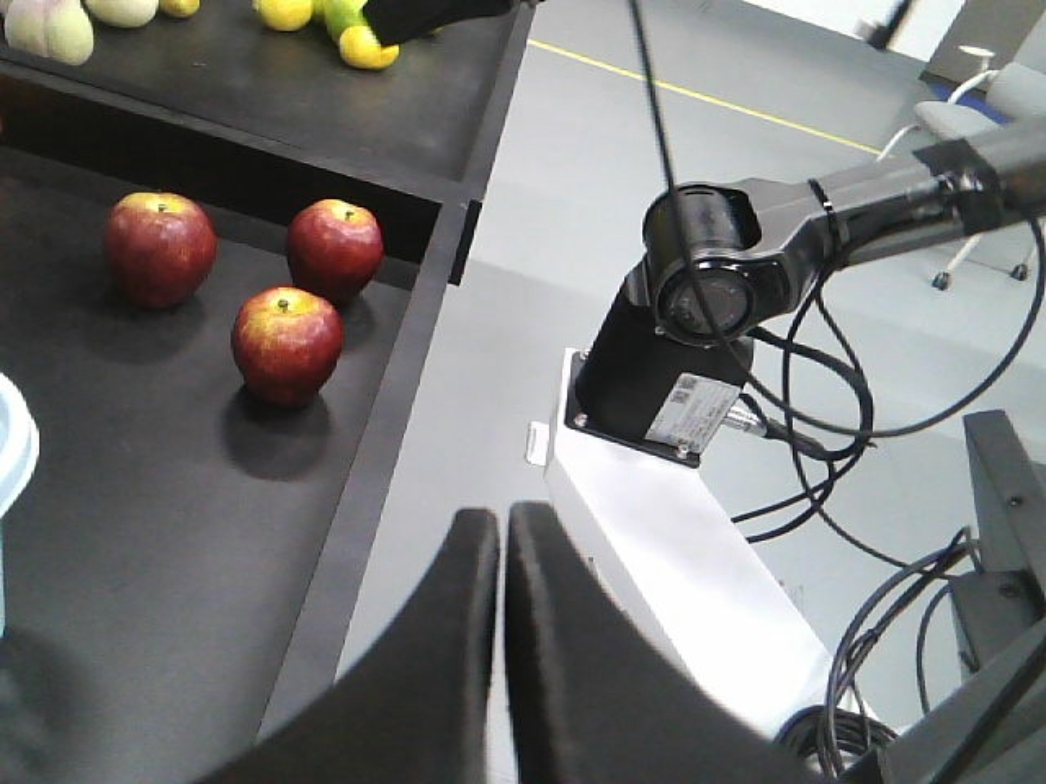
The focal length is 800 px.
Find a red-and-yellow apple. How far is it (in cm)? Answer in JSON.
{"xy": [335, 249], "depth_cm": 63.3}
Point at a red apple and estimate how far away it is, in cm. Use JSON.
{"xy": [160, 244], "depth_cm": 57.7}
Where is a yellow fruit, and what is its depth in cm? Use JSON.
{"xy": [362, 49], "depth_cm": 104.6}
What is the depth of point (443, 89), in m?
1.102
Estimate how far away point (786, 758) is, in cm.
6.3
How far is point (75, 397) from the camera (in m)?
0.538
